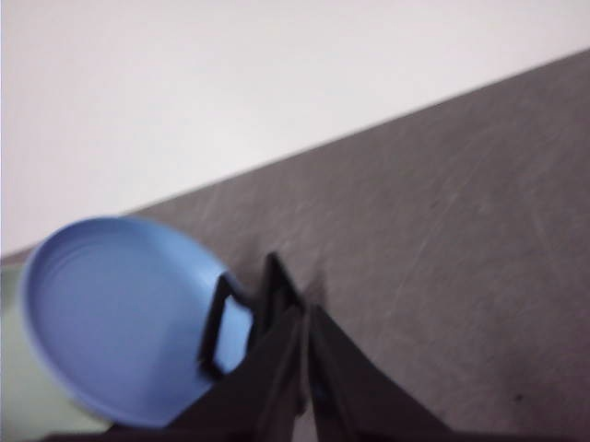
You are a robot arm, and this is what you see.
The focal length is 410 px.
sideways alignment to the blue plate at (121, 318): Left by 151 mm.
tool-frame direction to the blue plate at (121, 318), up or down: Down.
